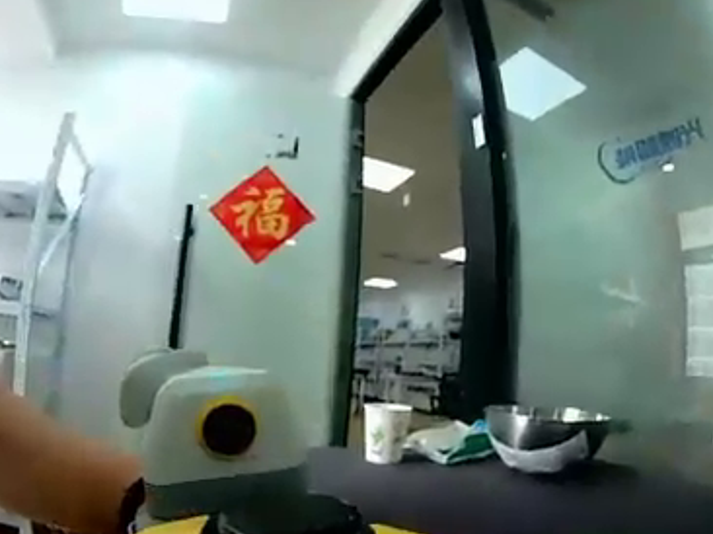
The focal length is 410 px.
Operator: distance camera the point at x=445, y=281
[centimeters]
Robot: 130 centimetres
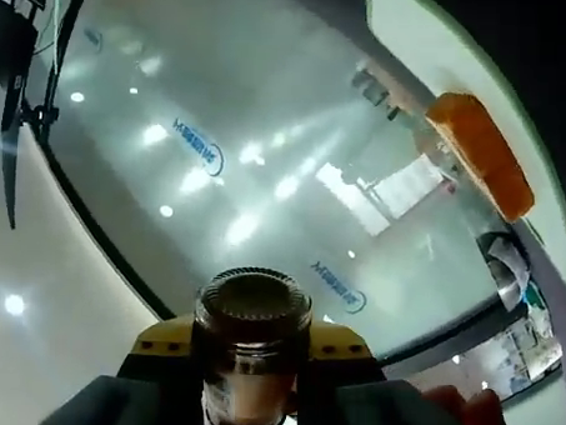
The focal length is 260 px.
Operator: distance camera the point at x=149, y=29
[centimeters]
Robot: 70 centimetres
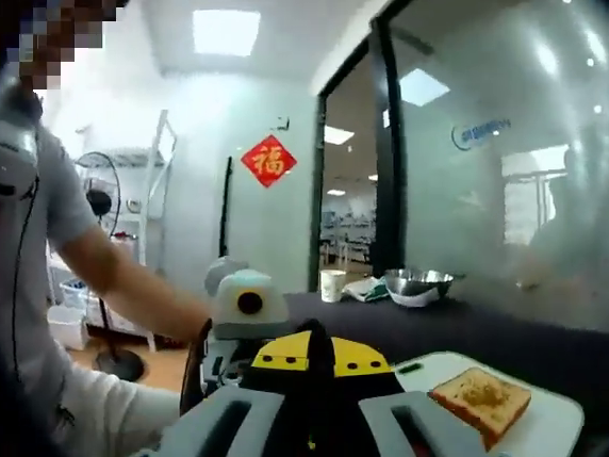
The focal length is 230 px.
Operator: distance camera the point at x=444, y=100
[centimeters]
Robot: 54 centimetres
